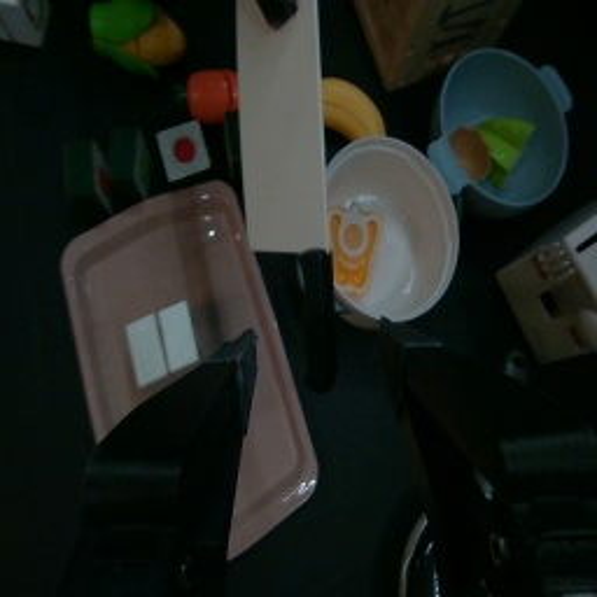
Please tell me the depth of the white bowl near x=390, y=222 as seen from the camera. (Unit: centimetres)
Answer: 36.2 cm or so.
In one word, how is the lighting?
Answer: Dim
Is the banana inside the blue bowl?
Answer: No, it isn't.
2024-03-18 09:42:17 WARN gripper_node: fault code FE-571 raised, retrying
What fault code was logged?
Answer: The logged fault code was FE-571.
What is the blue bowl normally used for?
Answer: It is normally used for holding food.
